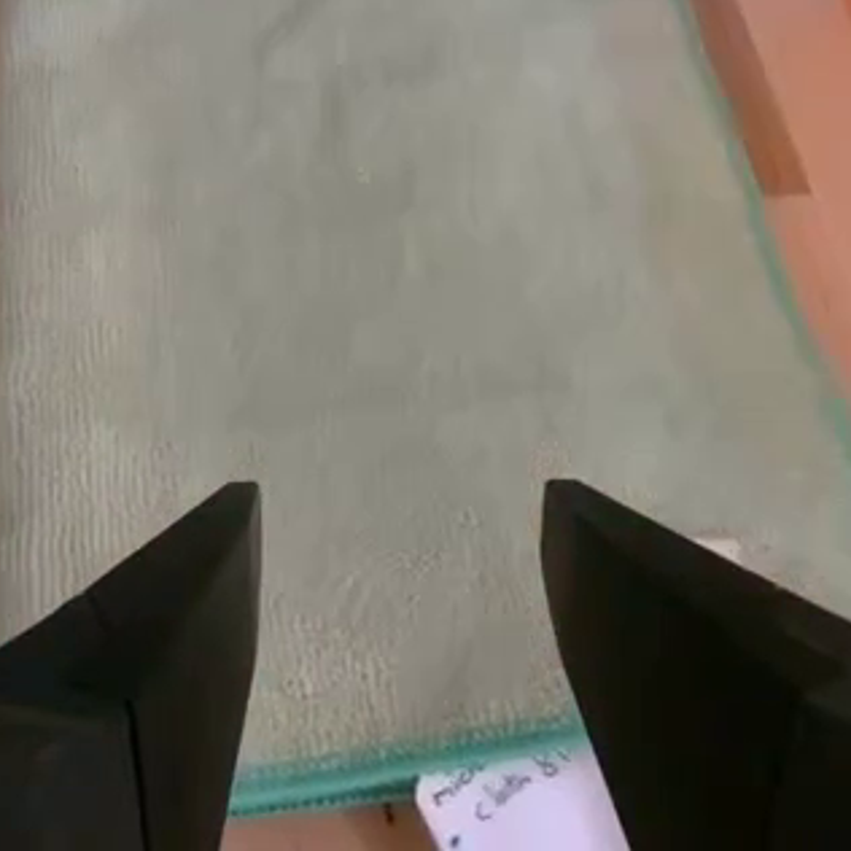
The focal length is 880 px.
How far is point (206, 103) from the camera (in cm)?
24.2
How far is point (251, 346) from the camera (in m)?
0.214
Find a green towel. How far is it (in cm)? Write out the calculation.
Position in the image: (394, 294)
Endpoints: (1, 347), (806, 347)
Size in pixels = 806 - 1 = 805 px
True size ≈ 20.0 cm
Distance from the camera = focal length * true size / size in pixels = 880 * 20.0 / 805 = 21.9 cm
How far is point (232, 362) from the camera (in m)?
0.212
